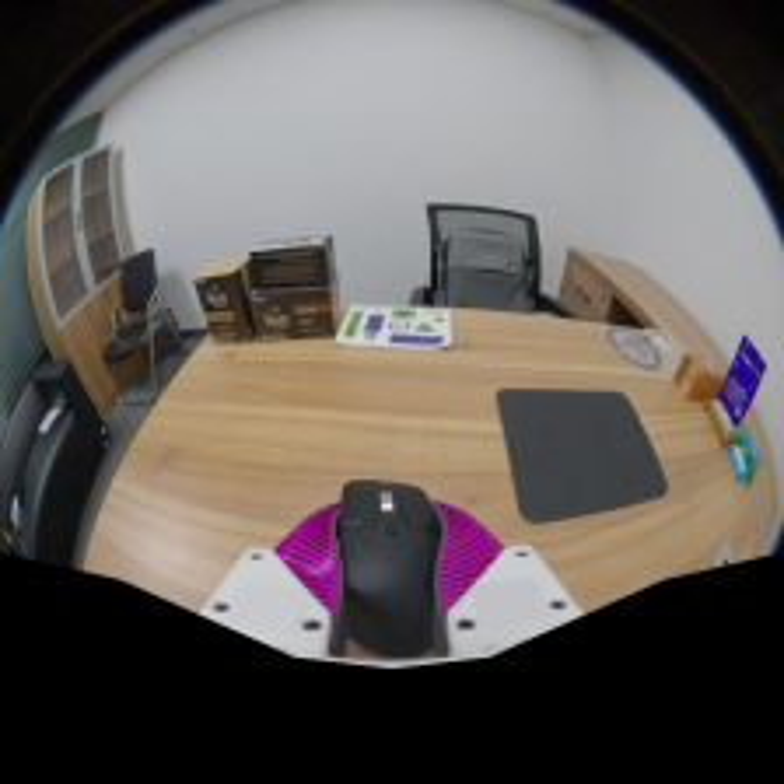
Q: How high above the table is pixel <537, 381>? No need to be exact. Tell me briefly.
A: It's 0 in up.
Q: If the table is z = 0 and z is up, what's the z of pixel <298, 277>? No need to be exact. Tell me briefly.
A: It's 5 in up.
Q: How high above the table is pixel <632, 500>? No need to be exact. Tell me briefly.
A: It's 0 in up.
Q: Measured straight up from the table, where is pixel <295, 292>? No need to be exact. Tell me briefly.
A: It's 4 in up.
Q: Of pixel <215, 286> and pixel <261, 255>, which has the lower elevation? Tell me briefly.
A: It's pixel <215, 286>.
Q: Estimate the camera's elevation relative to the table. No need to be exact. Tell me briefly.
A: It's 12 in up.
